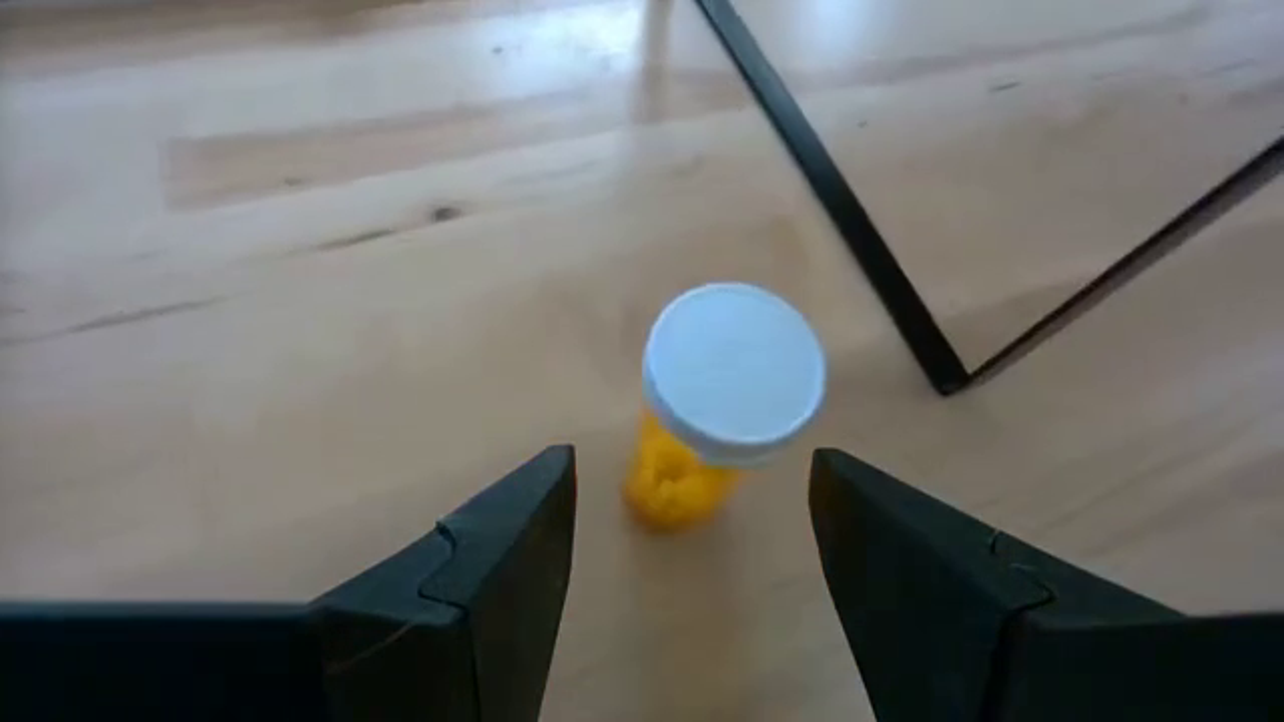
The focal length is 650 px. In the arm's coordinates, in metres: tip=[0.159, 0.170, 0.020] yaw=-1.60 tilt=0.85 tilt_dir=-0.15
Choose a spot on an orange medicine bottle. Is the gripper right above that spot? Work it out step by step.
Orange medicine bottle: pixel (731, 392)
Spot straight below the gripper: (706, 479)
Error right in the image ~ -0.002 m
Error up in the image ~ 0.003 m
Image right, in the arm's axes = (cos(yaw), sin(yaw)) = (cos(-1.60), sin(-1.60)) = (-0.029, -1.000)
Image up, in the arm's axes = (-sin(yaw), cos(yaw)) = (1.000, -0.029)
Move = error right * image right + error up * image up = -0.002 * (-0.029, -1.000) + 0.003 * (1.000, -0.029) = (0.003, 0.002) m
Target = tip + move = (0.159, 0.170) + (0.003, 0.002) = (0.162, 0.172) m
Length of the move = sqrt(0.003**2 + 0.002**2) = 0.004 m
Lined up (within 0.02 m)? 0.004 < 0.02, so yes
